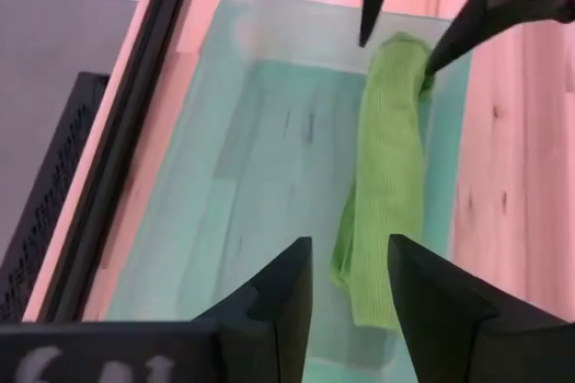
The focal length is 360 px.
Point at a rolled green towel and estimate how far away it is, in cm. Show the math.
Location: (391, 180)
Opposite edges: (362, 325), (416, 38)
Size in the image = sqrt((416 - 362)^2 + (325 - 38)^2) = 292 px
Physical size: about 20.6 cm
Distance from the camera = focal length * physical size / size in the image = 360 * 20.6 / 292 = 25.4 cm
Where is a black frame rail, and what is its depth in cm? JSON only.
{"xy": [127, 143], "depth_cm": 29.5}
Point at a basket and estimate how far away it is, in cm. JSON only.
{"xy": [259, 197], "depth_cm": 28.5}
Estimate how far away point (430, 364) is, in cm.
7.5
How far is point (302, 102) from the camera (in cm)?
30.8
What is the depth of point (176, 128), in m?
0.301
